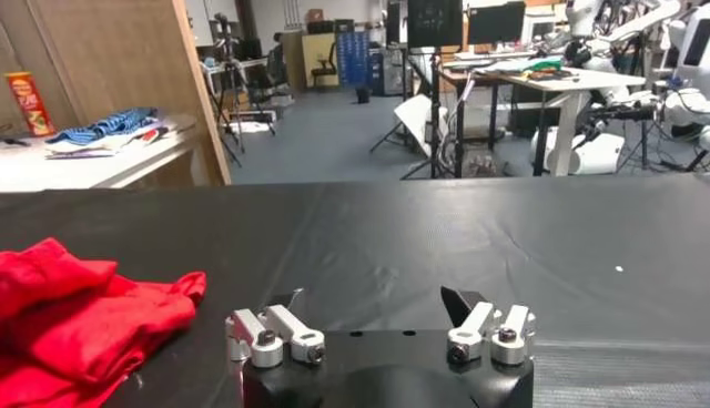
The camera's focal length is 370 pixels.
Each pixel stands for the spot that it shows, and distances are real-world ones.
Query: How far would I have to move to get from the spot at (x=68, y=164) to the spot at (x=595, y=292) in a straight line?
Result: around 111.5 cm
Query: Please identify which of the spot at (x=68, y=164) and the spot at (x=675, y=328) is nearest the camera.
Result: the spot at (x=675, y=328)
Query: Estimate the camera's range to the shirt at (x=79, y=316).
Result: around 28.9 cm
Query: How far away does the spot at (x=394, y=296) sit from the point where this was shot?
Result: around 35.5 cm
